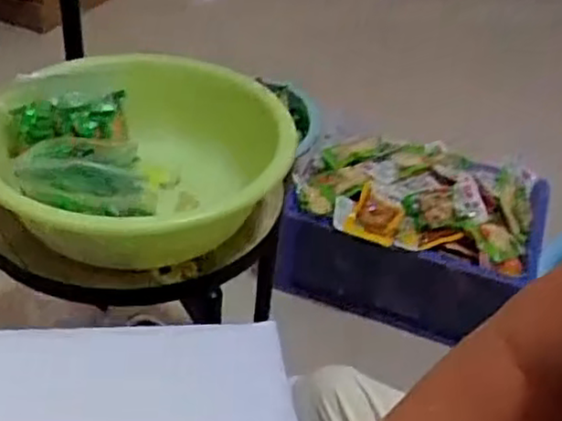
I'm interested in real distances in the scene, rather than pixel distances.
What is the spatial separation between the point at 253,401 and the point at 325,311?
71.1 centimetres

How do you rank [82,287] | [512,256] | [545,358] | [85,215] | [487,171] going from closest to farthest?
[545,358] < [85,215] < [82,287] < [512,256] < [487,171]

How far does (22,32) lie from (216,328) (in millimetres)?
1674

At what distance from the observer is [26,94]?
0.799m

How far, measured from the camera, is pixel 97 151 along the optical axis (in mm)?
732

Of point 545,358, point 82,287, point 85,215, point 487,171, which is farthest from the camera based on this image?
point 487,171

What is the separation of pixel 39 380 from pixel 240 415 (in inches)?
6.33

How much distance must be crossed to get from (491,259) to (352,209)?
231mm

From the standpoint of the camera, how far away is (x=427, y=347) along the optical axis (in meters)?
1.191

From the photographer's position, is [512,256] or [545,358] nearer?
[545,358]

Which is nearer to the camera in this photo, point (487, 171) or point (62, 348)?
point (62, 348)

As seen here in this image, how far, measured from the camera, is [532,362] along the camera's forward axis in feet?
1.261

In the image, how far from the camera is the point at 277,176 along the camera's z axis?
2.418ft

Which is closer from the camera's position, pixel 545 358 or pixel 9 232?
pixel 545 358

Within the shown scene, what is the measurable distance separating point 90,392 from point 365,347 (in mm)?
721

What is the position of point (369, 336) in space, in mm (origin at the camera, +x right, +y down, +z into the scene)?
(148, 212, 1226)

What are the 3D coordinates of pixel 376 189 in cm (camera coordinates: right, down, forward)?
(16.0, -3.5, 123.3)

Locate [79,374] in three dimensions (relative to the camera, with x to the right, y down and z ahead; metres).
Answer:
(-0.161, 0.131, 0.565)

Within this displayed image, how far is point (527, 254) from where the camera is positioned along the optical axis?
1.233 meters

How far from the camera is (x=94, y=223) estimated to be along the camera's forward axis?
648mm

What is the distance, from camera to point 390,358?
118.7 centimetres

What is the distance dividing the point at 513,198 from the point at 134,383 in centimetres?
92.1

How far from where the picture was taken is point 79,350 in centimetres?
58.6
